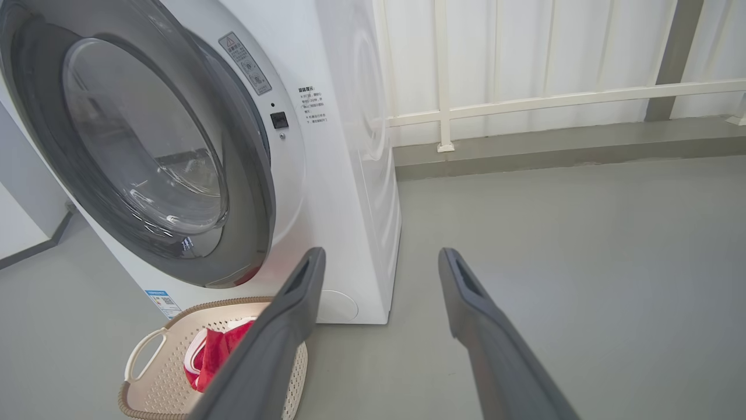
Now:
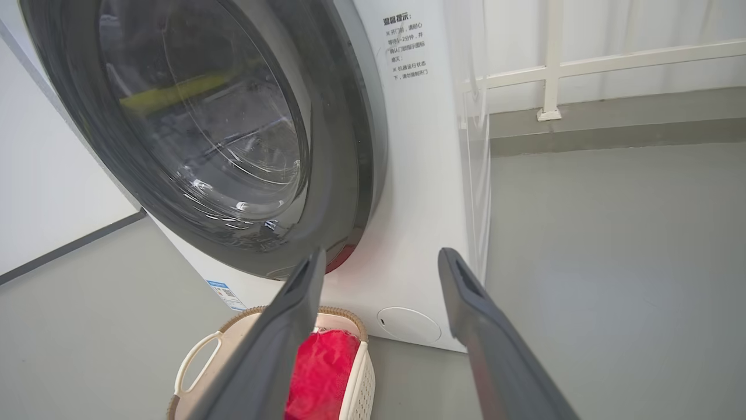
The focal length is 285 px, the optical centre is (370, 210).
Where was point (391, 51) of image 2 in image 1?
[304, 107]
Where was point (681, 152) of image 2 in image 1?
[539, 174]
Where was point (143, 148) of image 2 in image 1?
[100, 167]
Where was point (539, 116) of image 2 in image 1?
[438, 149]
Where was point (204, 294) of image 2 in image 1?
[137, 312]
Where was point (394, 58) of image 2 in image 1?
[306, 111]
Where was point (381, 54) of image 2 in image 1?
[298, 108]
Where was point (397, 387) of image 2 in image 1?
[324, 360]
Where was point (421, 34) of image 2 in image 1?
[321, 98]
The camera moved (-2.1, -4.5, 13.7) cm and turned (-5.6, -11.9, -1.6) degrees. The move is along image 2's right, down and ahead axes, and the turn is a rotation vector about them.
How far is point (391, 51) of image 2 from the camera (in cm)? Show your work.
In image 1: (304, 107)
Lens distortion: small
Corrected for the turn = (304, 107) rotated by (5.6, 11.9, 1.6) degrees = (366, 76)
Parallax in x = 366 − 391 = -25 px
Pixels from centre = 366 − 370 = -4 px
Depth = (focal length × move right − pixels from centre × move ahead) / parallax = (285 × (-2.1) − (-4) × 13.7) / (-25) = (-598.5 − (-54.8)) / (-25) = -543.7 / (-25) = 21.7 cm
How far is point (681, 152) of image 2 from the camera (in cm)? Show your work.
In image 1: (539, 174)
Lens distortion: too large to triangulate
Depth by eye ≈ 70.9 cm
